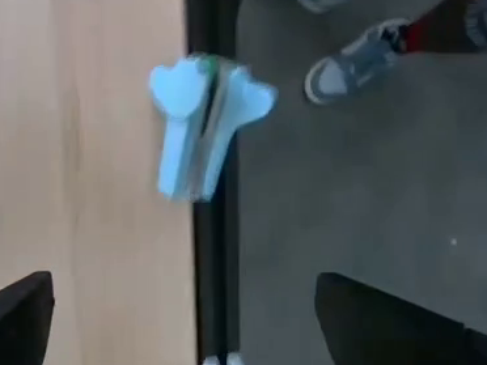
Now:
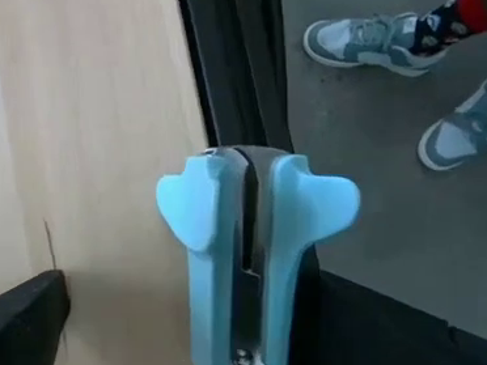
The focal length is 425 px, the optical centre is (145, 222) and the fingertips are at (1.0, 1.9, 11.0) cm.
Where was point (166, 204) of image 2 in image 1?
[160, 89]
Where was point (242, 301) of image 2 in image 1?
[196, 155]
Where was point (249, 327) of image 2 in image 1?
[196, 174]
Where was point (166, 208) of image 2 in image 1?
[159, 92]
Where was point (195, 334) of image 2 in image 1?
[165, 169]
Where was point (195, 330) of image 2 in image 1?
[165, 166]
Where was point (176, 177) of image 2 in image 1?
[168, 72]
